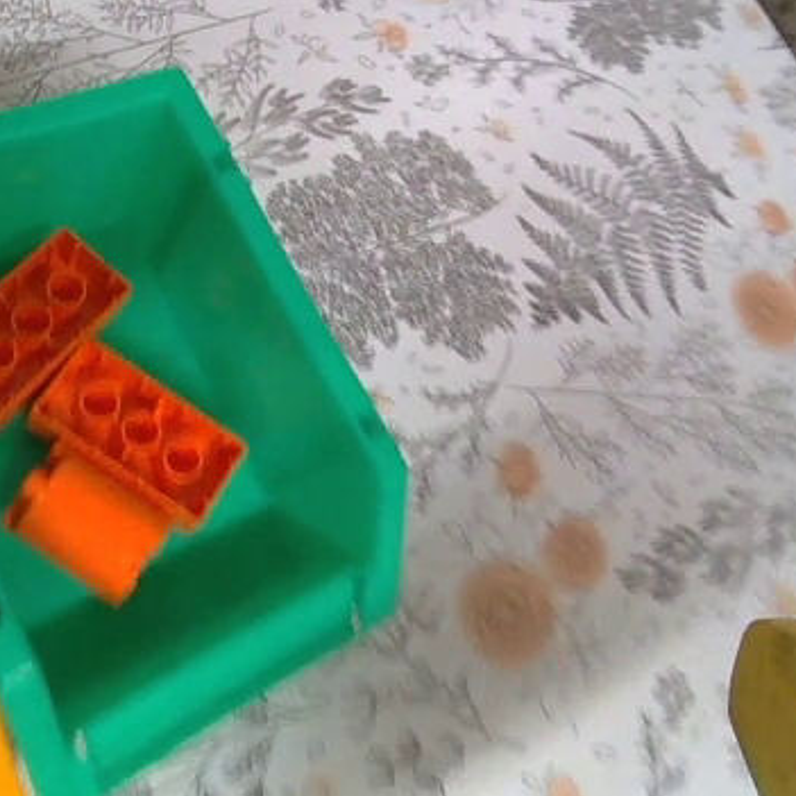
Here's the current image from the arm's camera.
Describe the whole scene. A green plastic bin holding a few orange toy bricks sits on a pale surface printed with grey foliage and peach-coloured round flowers. The bin is cut off by the left side of the view, and yellowish shapes show at the lower left and lower right edges.
find the forward offset of the green bin seen at 325,366 from the fingertips along the gripper's axis roughly 15.4 centimeters
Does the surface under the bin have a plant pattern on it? Yes, it is printed with leaves and ferns.
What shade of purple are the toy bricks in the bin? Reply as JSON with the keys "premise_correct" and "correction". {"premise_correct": false, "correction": "The toy bricks in the bin are orange, not purple."}
Is the green bin seen at 325,366 to the gripper's left or to its right? right
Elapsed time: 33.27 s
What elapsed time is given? 33.27 s
